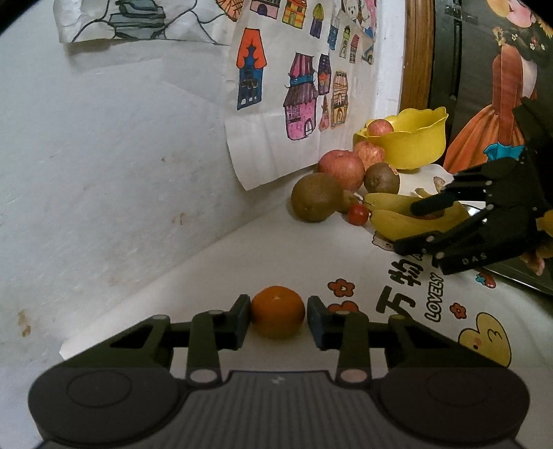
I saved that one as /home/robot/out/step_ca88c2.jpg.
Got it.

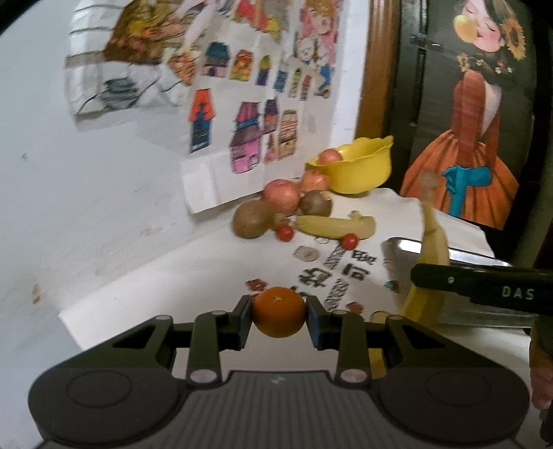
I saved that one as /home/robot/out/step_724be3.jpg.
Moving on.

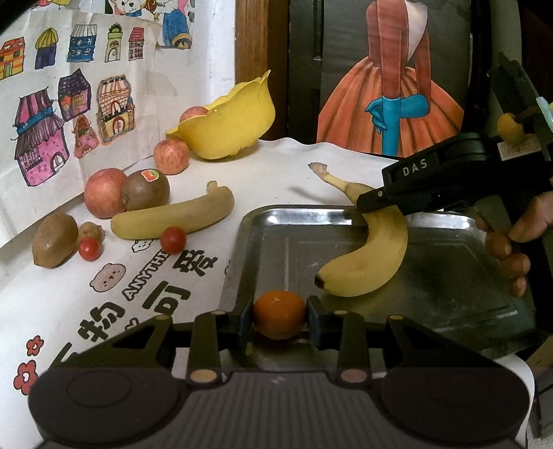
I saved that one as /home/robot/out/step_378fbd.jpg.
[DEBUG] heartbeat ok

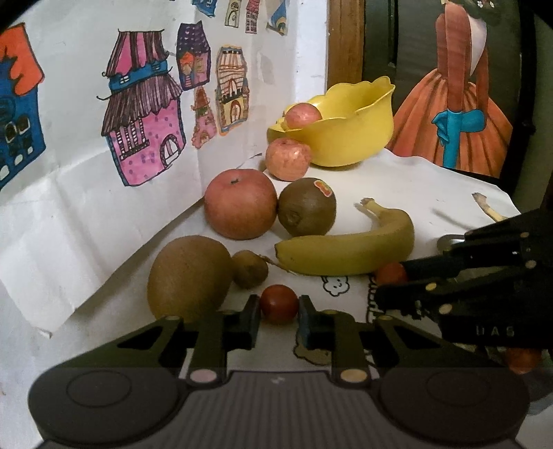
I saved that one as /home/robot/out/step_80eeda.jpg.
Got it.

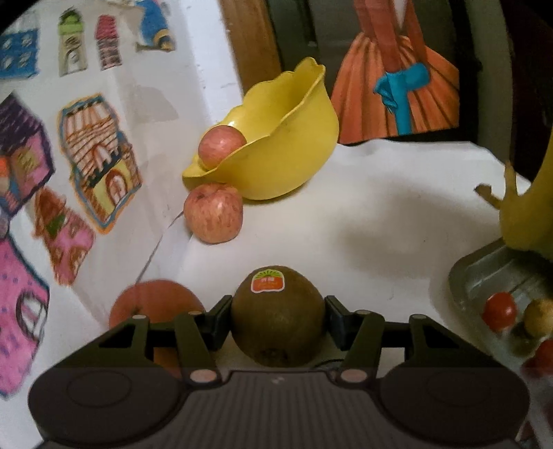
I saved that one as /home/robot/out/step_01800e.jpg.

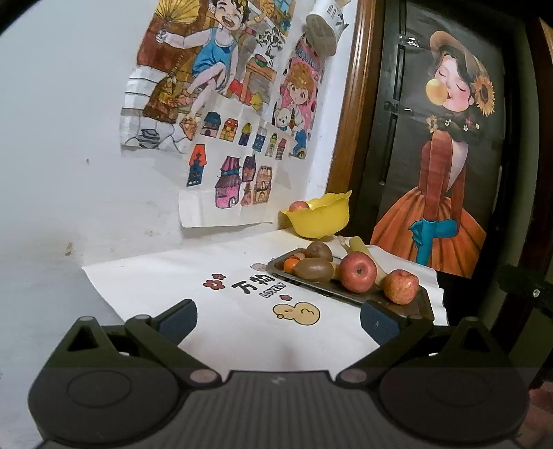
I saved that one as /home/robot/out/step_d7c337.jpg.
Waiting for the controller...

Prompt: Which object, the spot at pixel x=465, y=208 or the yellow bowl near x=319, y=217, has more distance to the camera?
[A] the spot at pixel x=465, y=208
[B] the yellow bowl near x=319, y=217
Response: A

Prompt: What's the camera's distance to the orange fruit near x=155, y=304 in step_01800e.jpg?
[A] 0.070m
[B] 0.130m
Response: B

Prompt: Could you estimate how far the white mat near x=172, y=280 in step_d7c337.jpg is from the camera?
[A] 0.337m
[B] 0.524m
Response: A

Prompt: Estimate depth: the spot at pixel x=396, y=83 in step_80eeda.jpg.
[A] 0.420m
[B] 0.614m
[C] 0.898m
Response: B

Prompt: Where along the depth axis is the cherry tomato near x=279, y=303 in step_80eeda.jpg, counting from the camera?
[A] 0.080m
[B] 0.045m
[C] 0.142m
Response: C

